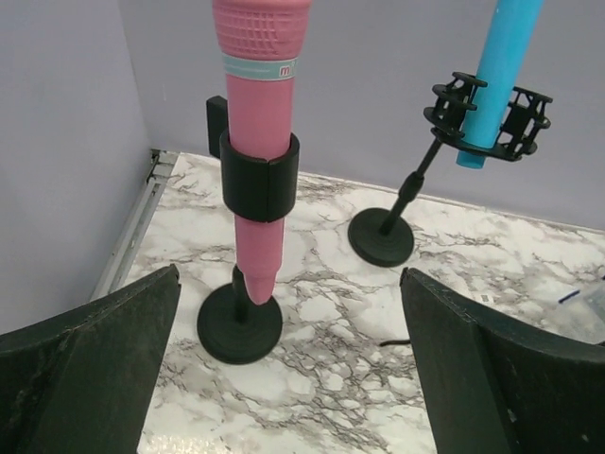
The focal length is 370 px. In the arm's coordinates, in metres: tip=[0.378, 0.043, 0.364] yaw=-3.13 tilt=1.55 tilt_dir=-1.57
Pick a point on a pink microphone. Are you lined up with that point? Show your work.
Pink microphone: at (259, 32)
Where the gripper would land, going straight down: (243, 434)
Offset right in the image: about -0.024 m (measured parallel to the ground, though from here the point appears right of the landing spot)
Offset up in the image: about 0.088 m
Image right, in the arm's axes = (cos(yaw), sin(yaw)) = (cos(-3.13), sin(-3.13)) = (-1.000, -0.012)
Image up, in the arm's axes = (-sin(yaw), cos(yaw)) = (0.012, -1.000)
Move = offset right * image right + offset up * image up = -0.024 * (-1.000, -0.012) + 0.088 * (0.012, -1.000) = (0.025, -0.088) m
Goal = tip + move = (0.378, 0.043) + (0.025, -0.088) = (0.403, -0.045) m
Distance to move = sqrt(0.025^2 + (-0.088)^2) = 0.091 m
Lined up (within 0.02 m)? 0.091 >= 0.02, so no
